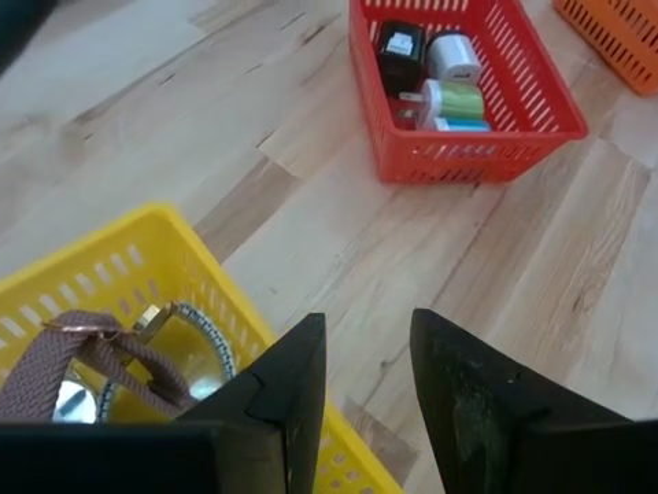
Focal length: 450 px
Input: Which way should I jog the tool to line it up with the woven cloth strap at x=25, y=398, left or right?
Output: left
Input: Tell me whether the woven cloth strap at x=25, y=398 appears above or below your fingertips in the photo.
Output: below
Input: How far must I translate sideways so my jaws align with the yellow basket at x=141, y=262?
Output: 9.0 cm left
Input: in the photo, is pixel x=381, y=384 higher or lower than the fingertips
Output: lower
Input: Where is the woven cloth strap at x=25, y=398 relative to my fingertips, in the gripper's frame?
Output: 9.8 cm left, 2.7 cm down and 0.6 cm forward
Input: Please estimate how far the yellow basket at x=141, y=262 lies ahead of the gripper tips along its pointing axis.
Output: 7.6 cm
